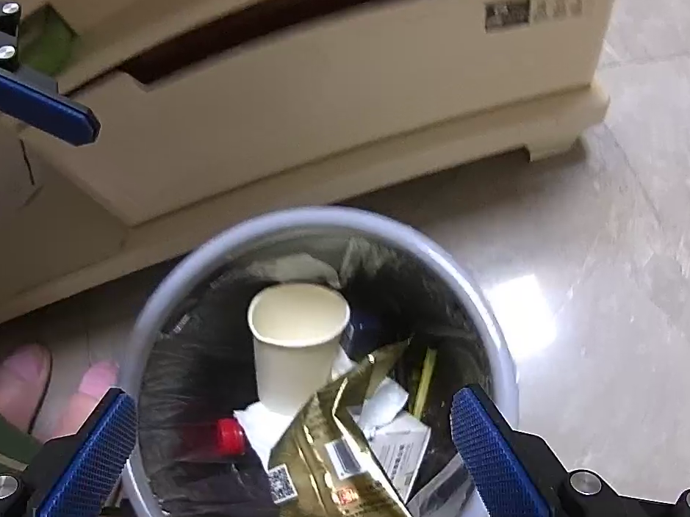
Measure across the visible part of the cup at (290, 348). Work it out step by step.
True span ≈ 6.0 cm
Endpoints: (254, 354), (339, 342)
Apparent span = √((339 − 254)² + (354 − 342)²) = 86 px
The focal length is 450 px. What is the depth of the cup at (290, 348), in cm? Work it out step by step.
Distance = focal length × true span ÷ apparent span = 450 × 6.0 ÷ 86 = 31.4 cm
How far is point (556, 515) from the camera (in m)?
0.062
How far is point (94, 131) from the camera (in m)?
0.143
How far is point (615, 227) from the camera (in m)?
0.440
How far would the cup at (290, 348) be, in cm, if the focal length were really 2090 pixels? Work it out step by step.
Distance = focal length × true span ÷ apparent span = 2090 × 6.0 ÷ 86 = 145.8 cm
